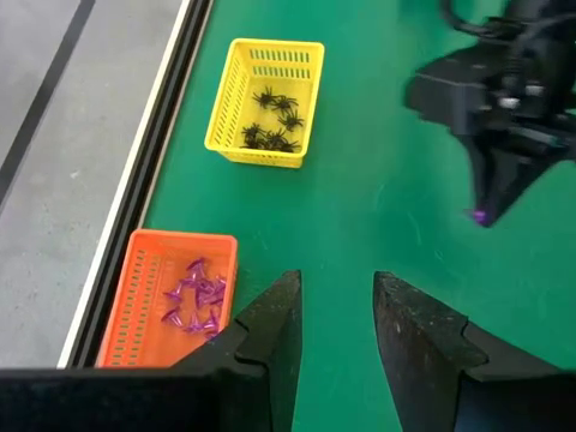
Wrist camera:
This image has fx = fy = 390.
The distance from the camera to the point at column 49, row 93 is 165.7cm.
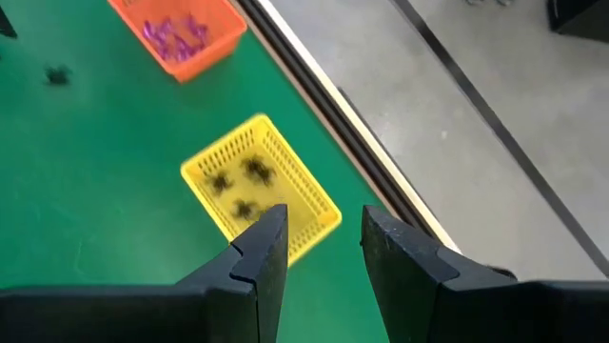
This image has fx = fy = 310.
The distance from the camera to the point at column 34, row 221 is 34.0cm.
